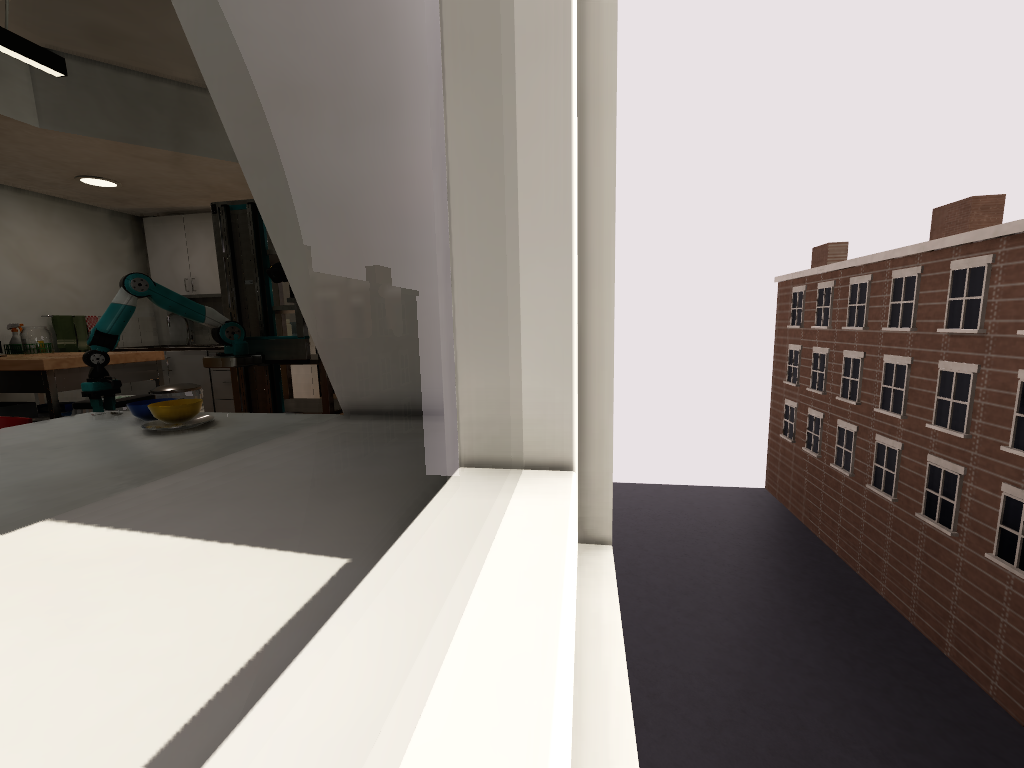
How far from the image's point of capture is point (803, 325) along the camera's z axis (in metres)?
20.731

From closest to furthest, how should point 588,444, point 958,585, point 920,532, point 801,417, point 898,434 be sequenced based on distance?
point 588,444
point 958,585
point 920,532
point 898,434
point 801,417

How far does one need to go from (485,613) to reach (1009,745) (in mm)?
17394

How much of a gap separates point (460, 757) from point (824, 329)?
929.09 inches

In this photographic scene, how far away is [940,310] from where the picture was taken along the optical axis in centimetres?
1274.7

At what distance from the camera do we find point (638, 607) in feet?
49.109

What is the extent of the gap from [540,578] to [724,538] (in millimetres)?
22851

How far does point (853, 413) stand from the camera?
16870 millimetres

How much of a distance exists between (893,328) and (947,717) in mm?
11136

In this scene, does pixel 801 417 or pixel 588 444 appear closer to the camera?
pixel 588 444

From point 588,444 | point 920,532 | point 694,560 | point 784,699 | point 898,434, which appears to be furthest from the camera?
point 694,560

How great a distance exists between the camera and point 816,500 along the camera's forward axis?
19.559 meters

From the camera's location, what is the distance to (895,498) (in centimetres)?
1450.7

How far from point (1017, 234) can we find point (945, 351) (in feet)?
11.362

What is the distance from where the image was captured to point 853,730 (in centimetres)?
1035.1

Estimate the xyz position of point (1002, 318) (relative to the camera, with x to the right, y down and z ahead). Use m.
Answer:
(12.589, -1.681, 10.855)

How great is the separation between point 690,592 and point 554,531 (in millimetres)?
18592

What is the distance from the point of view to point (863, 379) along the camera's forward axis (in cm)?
1626.6

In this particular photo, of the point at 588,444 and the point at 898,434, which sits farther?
the point at 898,434

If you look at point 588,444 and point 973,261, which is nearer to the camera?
point 588,444

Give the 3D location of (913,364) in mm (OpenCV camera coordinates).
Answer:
(13094, -636, 13793)

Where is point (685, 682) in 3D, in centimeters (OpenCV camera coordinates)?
(485.4, 835.1, 1183.3)

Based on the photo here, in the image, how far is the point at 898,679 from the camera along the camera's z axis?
38.595 ft
